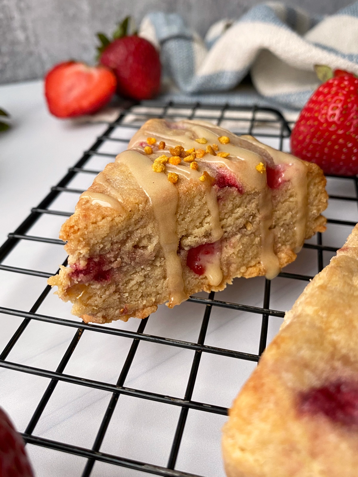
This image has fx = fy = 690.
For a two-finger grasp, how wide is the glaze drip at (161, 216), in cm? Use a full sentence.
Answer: The physical width of the glaze drip at (161, 216) comes out to 0.7 cm.
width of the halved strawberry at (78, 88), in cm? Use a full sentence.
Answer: To fit around the halved strawberry at (78, 88), the fingers should spread 3.7 cm.
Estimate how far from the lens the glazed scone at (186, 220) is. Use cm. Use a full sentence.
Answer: The camera's distance to the glazed scone at (186, 220) comes out to 22.4 cm.
